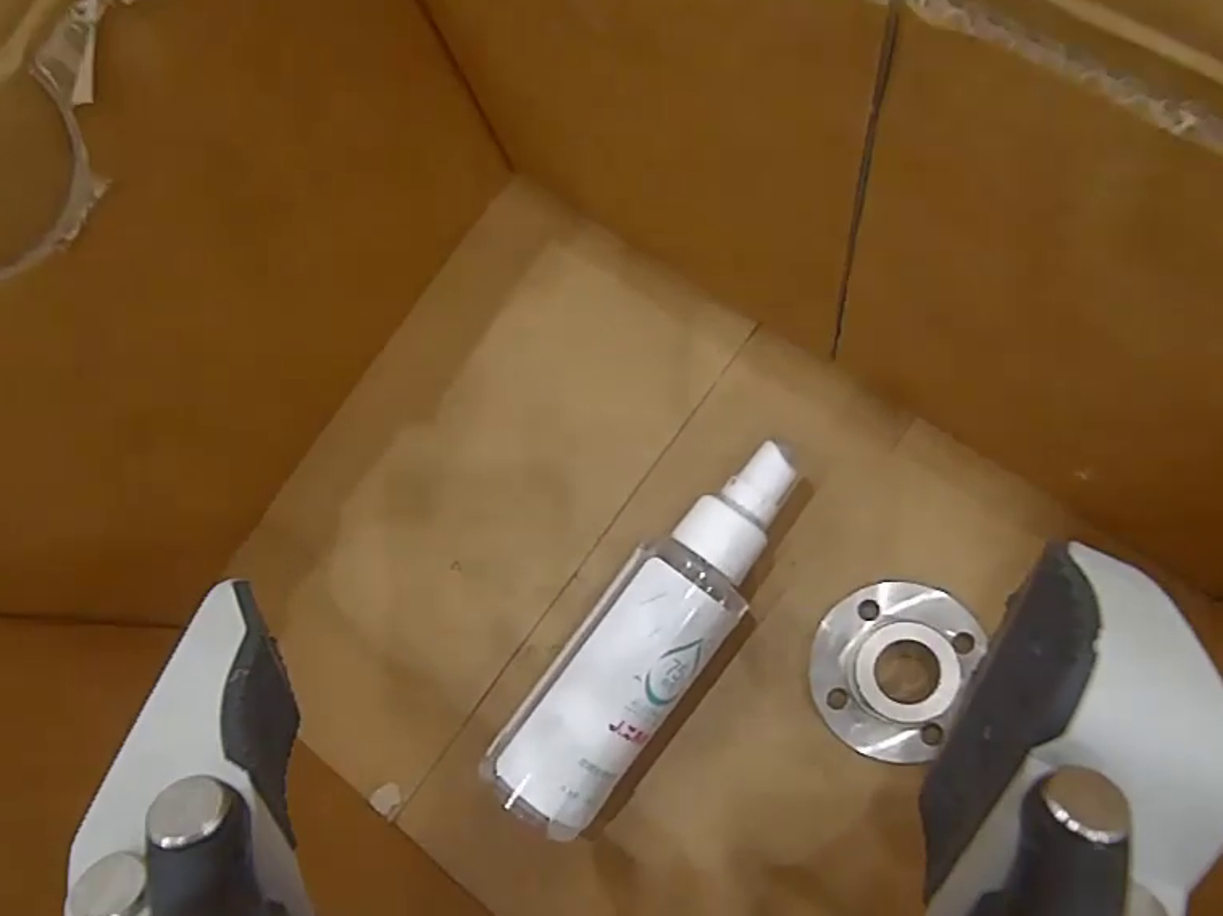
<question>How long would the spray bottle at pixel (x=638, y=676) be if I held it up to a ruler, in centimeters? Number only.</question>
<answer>13.6</answer>
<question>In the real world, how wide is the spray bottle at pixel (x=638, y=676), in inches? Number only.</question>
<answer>1.6</answer>
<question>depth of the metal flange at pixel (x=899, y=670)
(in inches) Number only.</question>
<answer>9.3</answer>
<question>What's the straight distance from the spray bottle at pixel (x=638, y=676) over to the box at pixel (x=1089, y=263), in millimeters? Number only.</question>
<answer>153</answer>
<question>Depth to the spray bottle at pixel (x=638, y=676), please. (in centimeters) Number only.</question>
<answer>23.0</answer>
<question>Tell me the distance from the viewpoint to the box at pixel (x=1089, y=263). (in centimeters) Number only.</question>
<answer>14.5</answer>
